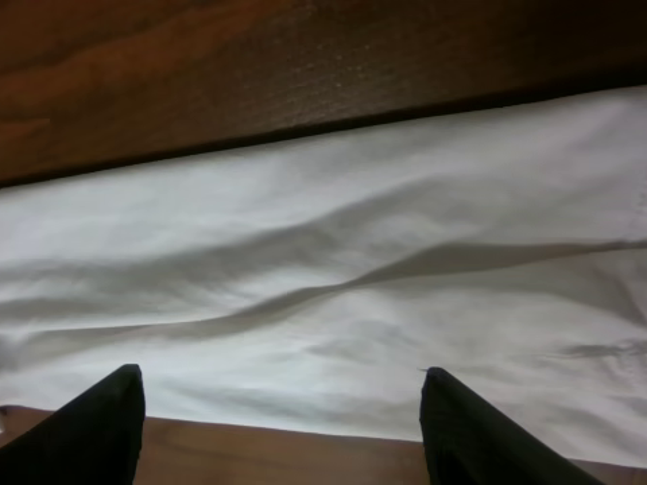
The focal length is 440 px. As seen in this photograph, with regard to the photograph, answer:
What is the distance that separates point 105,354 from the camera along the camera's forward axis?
0.250 meters

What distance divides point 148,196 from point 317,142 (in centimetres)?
8.3

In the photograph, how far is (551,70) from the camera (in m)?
0.136

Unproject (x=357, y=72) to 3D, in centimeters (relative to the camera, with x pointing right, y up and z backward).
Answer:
(1.1, 5.7, -14.8)

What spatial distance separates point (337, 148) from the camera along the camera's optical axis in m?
0.161

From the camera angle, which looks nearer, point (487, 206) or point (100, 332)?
point (487, 206)

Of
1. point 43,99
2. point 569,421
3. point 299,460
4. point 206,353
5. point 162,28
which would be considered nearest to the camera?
point 162,28

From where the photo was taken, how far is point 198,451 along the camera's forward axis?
0.304 metres

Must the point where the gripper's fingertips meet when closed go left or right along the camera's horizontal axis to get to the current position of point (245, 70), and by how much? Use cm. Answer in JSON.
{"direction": "left", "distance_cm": 1.9}

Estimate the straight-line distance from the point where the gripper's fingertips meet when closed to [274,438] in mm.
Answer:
198

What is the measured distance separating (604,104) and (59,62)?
19.6 cm

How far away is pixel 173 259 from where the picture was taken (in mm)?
205

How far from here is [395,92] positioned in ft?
0.486

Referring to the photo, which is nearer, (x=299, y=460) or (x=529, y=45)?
(x=529, y=45)

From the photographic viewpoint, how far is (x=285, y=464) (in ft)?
0.928

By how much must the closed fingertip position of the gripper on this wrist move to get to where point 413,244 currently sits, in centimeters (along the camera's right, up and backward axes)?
(4.3, 3.4, -7.8)

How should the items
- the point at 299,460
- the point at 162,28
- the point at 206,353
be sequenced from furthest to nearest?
the point at 299,460
the point at 206,353
the point at 162,28

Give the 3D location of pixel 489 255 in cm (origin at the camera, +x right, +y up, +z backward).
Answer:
(6.1, -0.5, -16.9)

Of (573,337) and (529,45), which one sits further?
(573,337)

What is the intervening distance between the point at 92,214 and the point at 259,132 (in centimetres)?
9.9

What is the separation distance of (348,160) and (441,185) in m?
0.034

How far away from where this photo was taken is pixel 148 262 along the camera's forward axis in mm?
209

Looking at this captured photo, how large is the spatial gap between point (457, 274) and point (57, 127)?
18.3 centimetres

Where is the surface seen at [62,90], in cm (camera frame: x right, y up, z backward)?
(-11.1, 6.5, -17.6)

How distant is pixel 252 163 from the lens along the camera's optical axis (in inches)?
6.71

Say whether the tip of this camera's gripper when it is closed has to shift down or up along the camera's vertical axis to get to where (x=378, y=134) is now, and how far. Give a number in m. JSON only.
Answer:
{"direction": "up", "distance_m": 0.072}

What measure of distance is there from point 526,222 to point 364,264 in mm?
60
